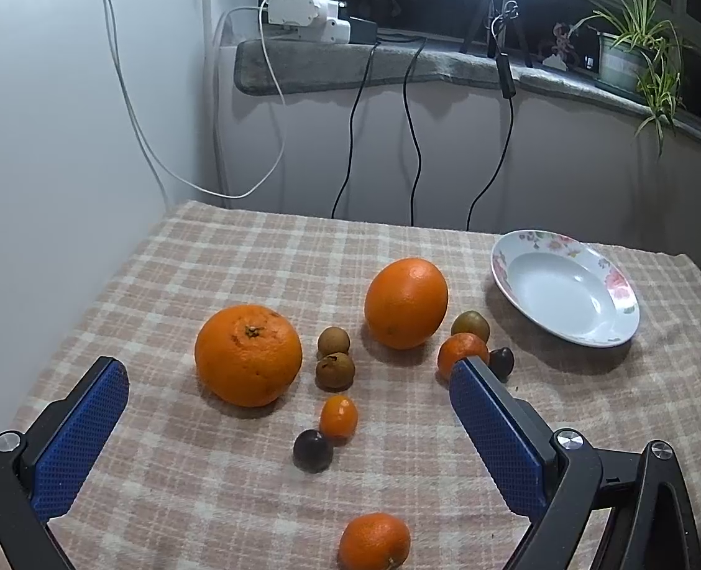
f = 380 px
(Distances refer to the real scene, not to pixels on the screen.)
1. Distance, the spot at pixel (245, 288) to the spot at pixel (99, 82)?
approx 243 millimetres
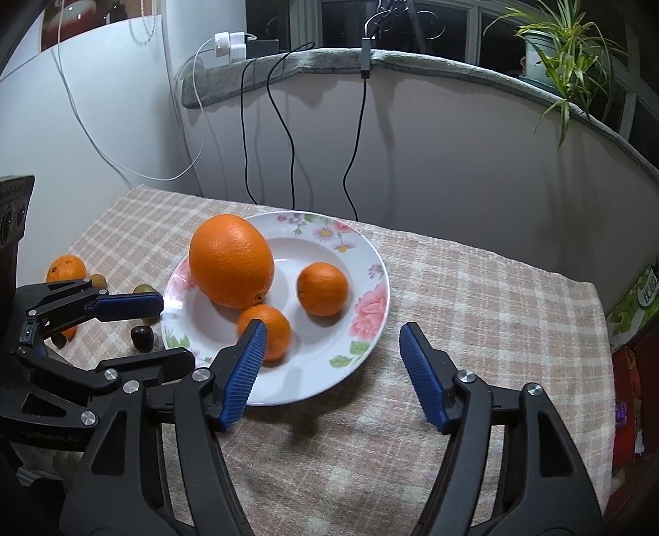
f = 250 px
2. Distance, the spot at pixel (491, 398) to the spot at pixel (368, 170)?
approx 412 millimetres
